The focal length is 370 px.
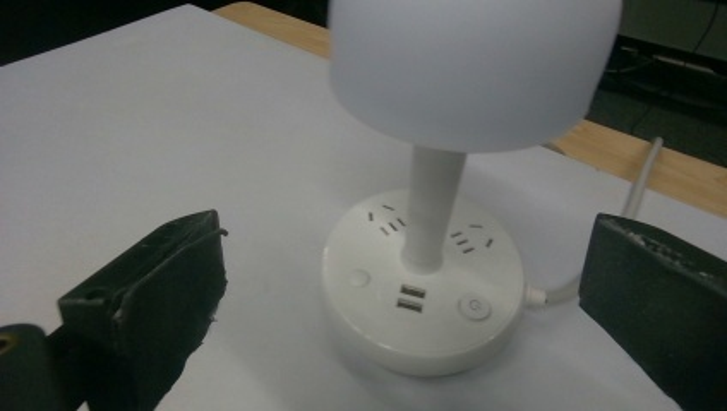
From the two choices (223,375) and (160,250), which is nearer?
(160,250)

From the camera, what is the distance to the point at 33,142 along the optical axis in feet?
1.109

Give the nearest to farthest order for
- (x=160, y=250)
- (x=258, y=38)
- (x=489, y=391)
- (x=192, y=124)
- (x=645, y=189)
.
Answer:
(x=160, y=250), (x=489, y=391), (x=645, y=189), (x=192, y=124), (x=258, y=38)

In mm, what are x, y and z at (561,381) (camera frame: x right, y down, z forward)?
(105, 93, 196)

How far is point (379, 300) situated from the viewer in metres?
0.197

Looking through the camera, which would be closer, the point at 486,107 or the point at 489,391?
the point at 486,107

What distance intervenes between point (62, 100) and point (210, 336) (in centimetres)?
33.8

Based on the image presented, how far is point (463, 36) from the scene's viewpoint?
90 millimetres

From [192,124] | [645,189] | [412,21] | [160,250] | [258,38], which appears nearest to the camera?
[160,250]

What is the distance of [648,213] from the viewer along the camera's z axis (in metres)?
0.272

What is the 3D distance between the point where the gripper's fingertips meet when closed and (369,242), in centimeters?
11.1

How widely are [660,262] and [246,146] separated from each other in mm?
314

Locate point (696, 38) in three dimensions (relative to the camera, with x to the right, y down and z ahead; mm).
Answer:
(1445, -722, 1606)

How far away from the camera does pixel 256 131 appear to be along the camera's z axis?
1.133ft

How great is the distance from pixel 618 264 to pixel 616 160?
32.9 centimetres

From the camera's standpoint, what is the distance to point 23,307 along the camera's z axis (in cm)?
22.8

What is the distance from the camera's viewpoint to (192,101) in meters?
0.380

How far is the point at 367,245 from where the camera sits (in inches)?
8.68

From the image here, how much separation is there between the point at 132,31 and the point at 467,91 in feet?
1.845

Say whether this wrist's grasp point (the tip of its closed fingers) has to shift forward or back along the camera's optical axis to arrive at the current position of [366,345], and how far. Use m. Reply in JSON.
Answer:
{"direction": "forward", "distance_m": 0.074}

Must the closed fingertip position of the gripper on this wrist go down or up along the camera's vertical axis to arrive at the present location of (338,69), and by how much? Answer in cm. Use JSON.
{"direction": "up", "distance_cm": 4.9}

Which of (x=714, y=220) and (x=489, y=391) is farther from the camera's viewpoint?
(x=714, y=220)

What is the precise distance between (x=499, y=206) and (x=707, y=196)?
0.191 meters

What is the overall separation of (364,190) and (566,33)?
0.687 feet

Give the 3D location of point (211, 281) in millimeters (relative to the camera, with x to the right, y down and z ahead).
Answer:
(-32, 17, 80)

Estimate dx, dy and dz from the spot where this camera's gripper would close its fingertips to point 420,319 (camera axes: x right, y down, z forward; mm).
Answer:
(21, 52, 77)

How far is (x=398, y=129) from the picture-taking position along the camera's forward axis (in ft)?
0.352
